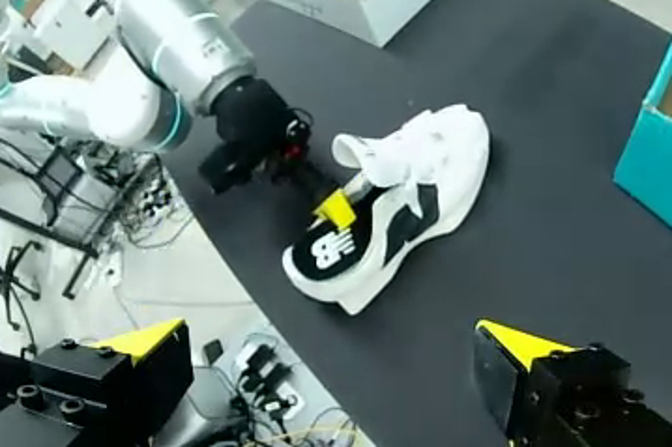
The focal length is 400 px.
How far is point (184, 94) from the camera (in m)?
0.394
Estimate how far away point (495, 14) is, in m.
0.551
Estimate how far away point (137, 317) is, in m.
1.614
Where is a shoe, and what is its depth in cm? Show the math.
Location: (420, 178)
Edges: (343, 308), (430, 113)
Size in pixels = sqrt((430 - 343)^2 + (308 - 113)^2) = 214 px
True size ≈ 23.5 cm
Depth = focal length * true size / size in pixels = 400 * 23.5 / 214 = 43.9 cm
